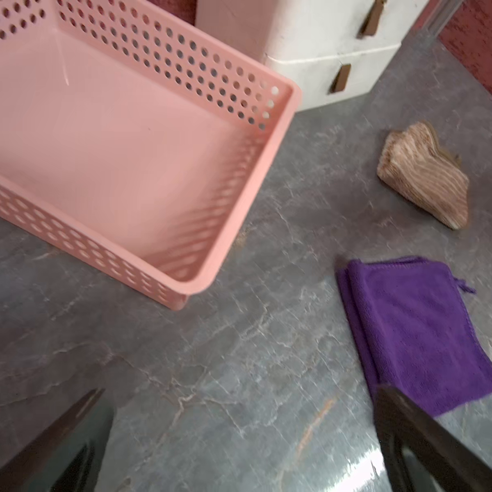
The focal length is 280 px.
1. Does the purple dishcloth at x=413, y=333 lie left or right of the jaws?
right
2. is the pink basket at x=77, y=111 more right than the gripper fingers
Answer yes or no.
no
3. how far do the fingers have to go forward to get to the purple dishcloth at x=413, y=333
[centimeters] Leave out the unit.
15.9
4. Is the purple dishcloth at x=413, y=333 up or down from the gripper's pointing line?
down
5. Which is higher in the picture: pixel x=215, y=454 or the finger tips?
the finger tips
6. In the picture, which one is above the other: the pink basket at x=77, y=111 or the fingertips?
the pink basket at x=77, y=111
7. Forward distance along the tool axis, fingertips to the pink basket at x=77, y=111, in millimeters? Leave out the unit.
277
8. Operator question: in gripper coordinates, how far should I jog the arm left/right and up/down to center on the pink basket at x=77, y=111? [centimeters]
left by 18.6; up by 7.2
